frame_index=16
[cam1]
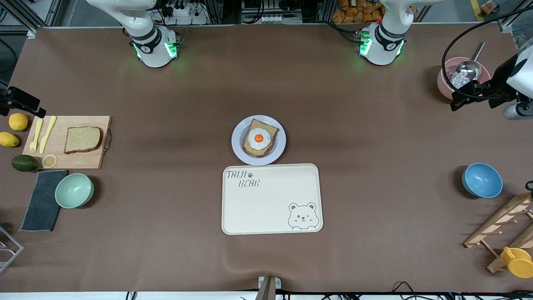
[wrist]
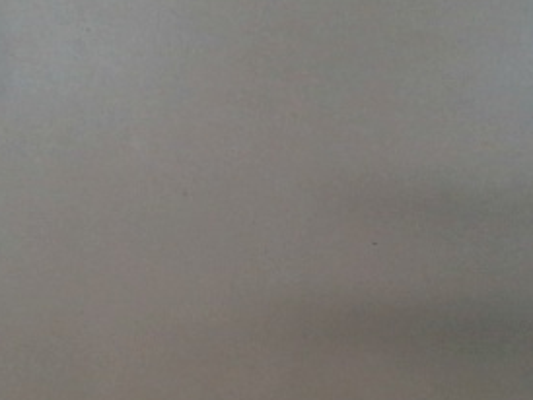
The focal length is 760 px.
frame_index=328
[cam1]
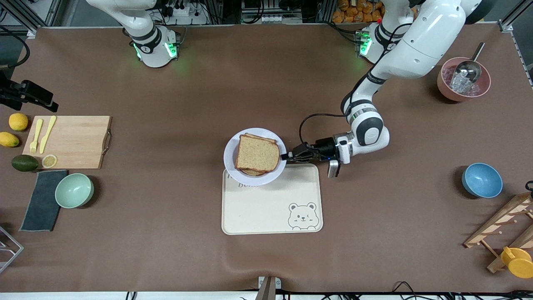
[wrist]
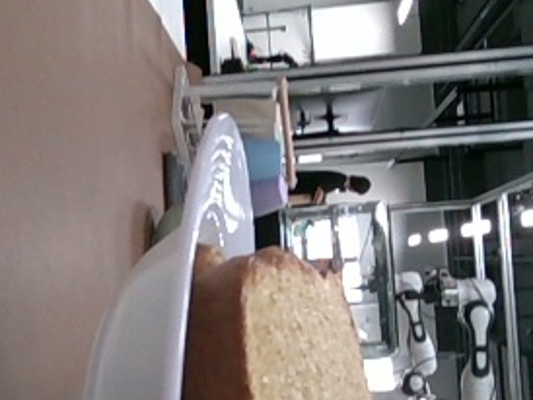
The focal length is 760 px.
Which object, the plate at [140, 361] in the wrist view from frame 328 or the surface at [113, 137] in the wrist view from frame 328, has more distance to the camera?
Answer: Checking the plate at [140, 361] in the wrist view from frame 328 against the surface at [113, 137] in the wrist view from frame 328, the farther from the camera turns out to be the surface at [113, 137] in the wrist view from frame 328.
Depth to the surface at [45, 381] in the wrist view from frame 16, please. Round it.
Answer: The z-distance from the camera to the surface at [45, 381] in the wrist view from frame 16 is 61 cm.
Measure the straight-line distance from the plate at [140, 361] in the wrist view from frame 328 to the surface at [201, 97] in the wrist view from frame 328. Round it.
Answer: The estimated distance from the surface at [201, 97] in the wrist view from frame 328 to the plate at [140, 361] in the wrist view from frame 328 is 112 cm.
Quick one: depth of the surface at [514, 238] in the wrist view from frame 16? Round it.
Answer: The camera is separated from the surface at [514, 238] in the wrist view from frame 16 by 62 cm.
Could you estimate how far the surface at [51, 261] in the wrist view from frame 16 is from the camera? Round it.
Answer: Along the camera's viewing axis, the surface at [51, 261] in the wrist view from frame 16 is 60 cm out.
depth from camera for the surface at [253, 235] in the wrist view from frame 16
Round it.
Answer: Seen from the camera, the surface at [253, 235] in the wrist view from frame 16 lies at a depth of 61 cm.
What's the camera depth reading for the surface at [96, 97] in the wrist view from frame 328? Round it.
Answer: In camera coordinates, the surface at [96, 97] in the wrist view from frame 328 has a depth of 71 cm.
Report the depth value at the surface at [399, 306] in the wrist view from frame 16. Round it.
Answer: The depth at the surface at [399, 306] in the wrist view from frame 16 is 62 cm.
